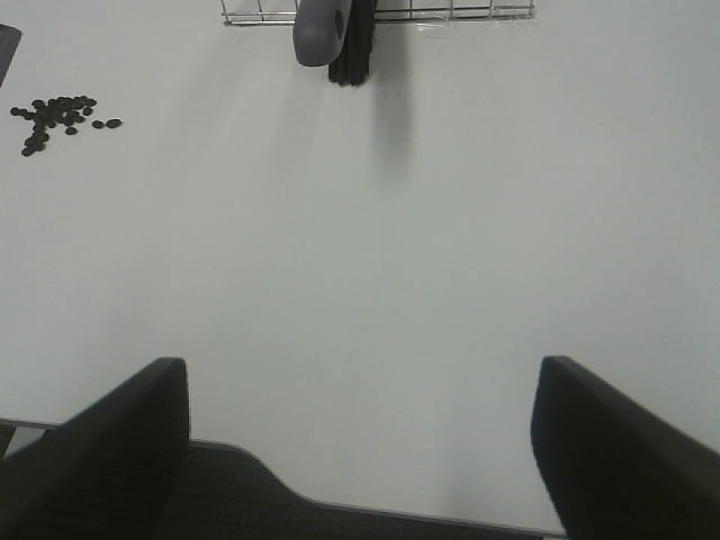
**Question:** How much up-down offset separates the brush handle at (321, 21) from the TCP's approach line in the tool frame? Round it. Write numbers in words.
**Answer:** Eight centimetres up.

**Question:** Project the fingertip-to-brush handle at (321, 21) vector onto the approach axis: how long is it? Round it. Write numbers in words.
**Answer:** Twenty-six centimetres.

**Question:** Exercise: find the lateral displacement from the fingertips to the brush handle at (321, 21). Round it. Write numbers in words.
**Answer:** Two centimetres left.

